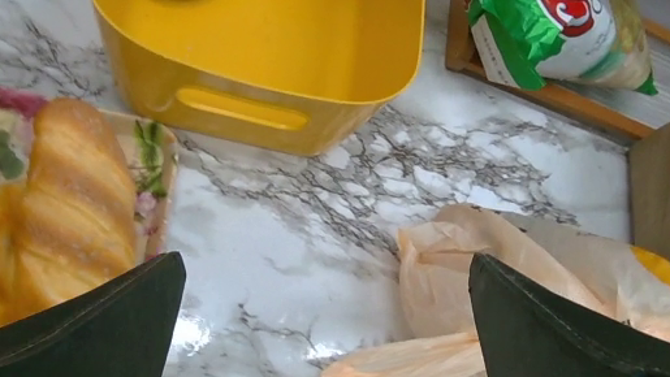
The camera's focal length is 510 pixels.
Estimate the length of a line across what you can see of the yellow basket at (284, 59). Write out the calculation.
Real span ≈ 20.4 cm
Edges: (98, 19), (423, 19)
Span in the image = 423 − 98 = 325 px
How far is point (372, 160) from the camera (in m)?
0.44
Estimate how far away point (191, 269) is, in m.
0.35
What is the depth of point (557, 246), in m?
0.35
